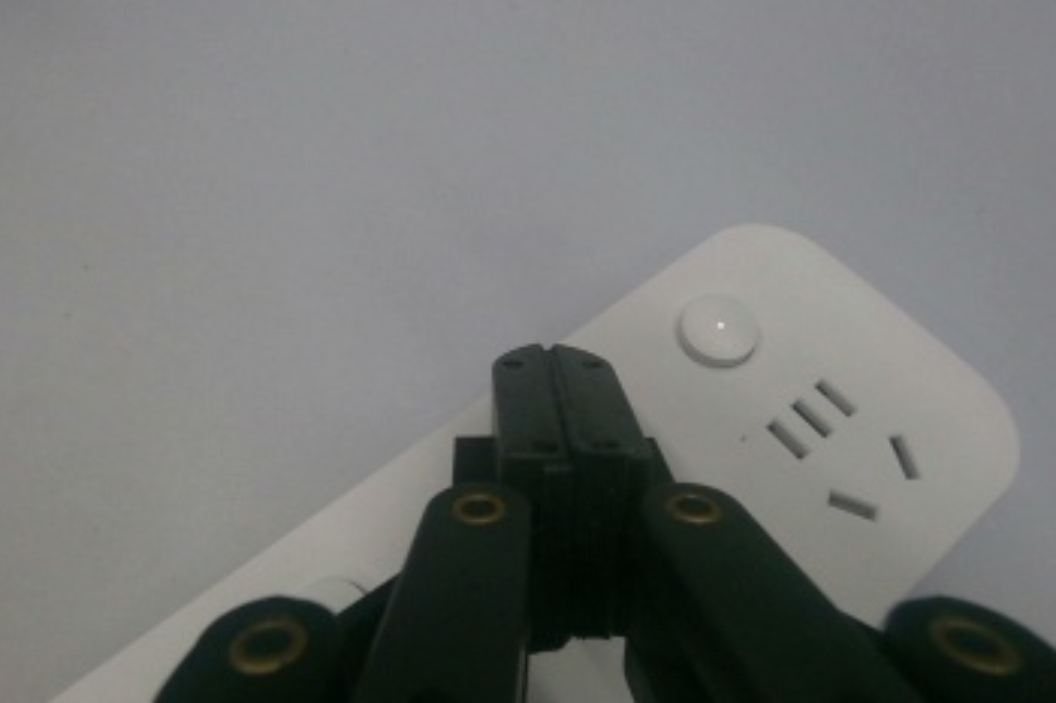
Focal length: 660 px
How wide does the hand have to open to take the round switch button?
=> 1.4 cm
